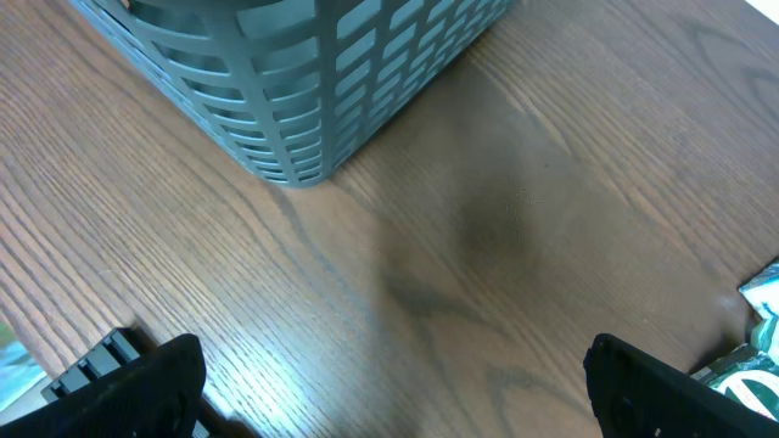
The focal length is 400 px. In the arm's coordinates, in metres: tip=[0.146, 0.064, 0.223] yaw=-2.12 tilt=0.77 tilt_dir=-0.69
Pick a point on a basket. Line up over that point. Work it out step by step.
Basket: at (287, 73)
Going straight down, the gripper lands at: (351, 348)
Error right in the picture ~ -0.037 m
Error up in the picture ~ 0.106 m
Picture right, in the arm's axes = (cos(yaw), sin(yaw)) = (cos(-2.12), sin(-2.12)) = (-0.522, -0.853)
Picture up, in the arm's axes = (-sin(yaw), cos(yaw)) = (0.853, -0.522)
Move = error right * picture right + error up * picture up = -0.037 * (-0.522, -0.853) + 0.106 * (0.853, -0.522) = (0.110, -0.024) m
Target = tip + move = (0.146, 0.064) + (0.110, -0.024) = (0.256, 0.040) m
Length of the move = sqrt(0.110**2 + (-0.024)**2) = 0.113 m
Already lined up (within 0.02 m)? 0.113 >= 0.02, so no
